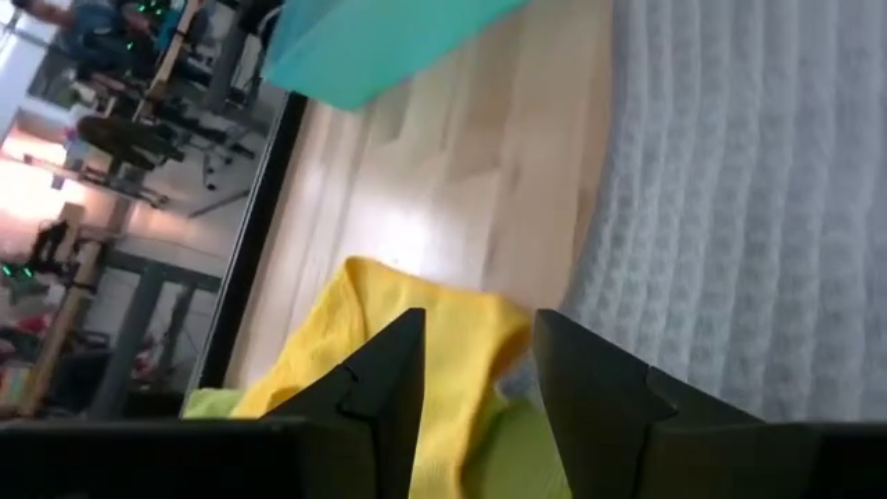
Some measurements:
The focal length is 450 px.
(1) how far is the yellow towel @ (x=476, y=325) away from the gripper tips
Solution: about 2.7 in
